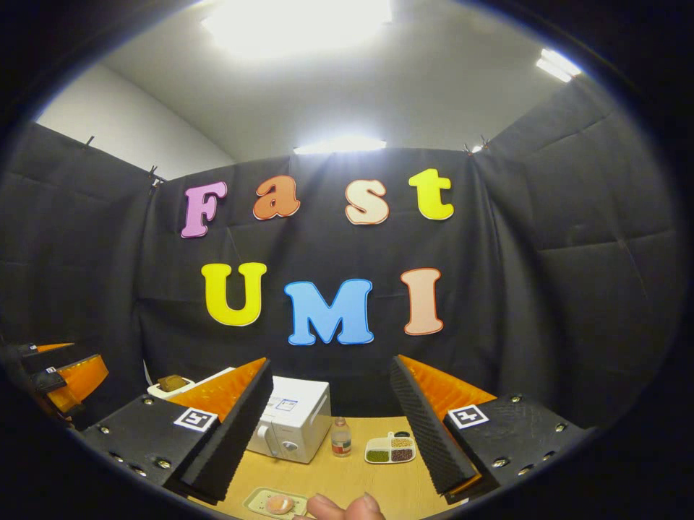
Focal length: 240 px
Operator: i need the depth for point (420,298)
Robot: 84.1cm.
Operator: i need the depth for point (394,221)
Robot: 95.4cm.
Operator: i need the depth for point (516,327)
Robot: 63.8cm.
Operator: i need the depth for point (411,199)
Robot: 99.3cm.
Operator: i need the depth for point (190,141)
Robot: 216.6cm.
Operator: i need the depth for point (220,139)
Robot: 251.6cm.
